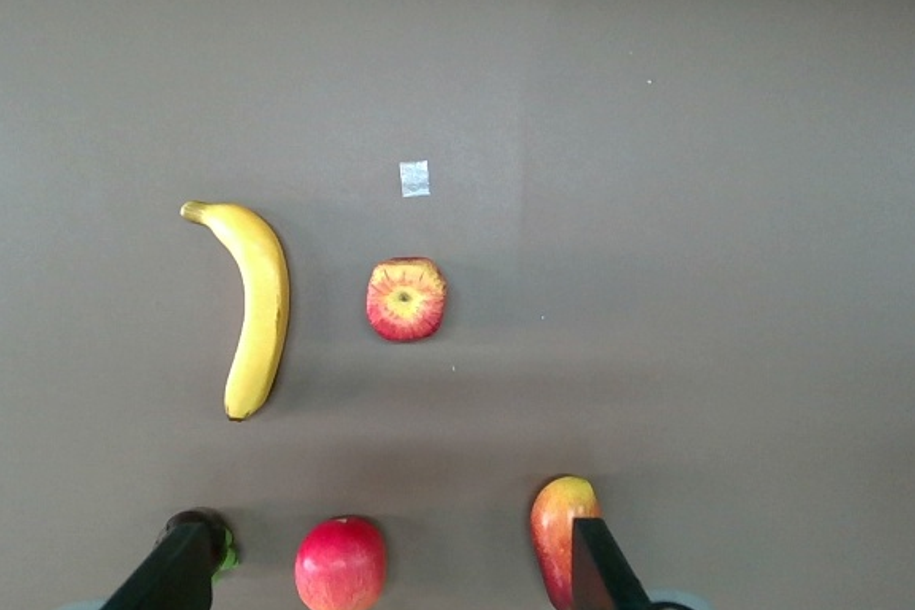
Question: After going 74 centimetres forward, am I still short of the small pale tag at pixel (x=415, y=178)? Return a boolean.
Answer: false

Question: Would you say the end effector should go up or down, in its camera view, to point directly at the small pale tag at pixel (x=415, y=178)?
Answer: up

